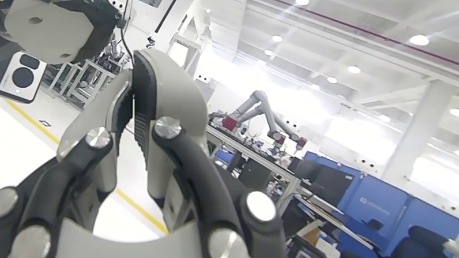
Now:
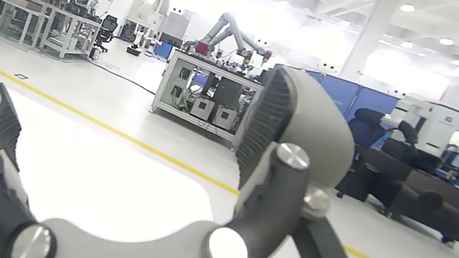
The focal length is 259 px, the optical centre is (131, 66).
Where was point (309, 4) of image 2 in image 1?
[344, 92]
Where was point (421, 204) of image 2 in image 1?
out of view
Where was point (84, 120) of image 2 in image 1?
hidden
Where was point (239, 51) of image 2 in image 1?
[270, 133]
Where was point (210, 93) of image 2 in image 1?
[235, 173]
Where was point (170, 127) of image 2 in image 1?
hidden
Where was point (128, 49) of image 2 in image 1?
hidden
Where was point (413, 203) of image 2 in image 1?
out of view
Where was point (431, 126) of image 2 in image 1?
out of view
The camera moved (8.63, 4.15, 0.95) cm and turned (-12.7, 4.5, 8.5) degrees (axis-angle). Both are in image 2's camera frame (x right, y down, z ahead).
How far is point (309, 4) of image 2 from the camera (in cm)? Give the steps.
In image 1: (344, 92)
Lens distortion: small
Without the rotation = (344, 92) rotated by (12.7, -4.5, -8.5) degrees = (312, 6)
Shift in x = 312 − 309 = 3 px, too small to triangulate
Depth by eye ≈ 640.2 cm
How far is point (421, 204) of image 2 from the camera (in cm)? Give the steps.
In image 1: out of view, so can't triangulate
Depth by eye ≈ 250.8 cm
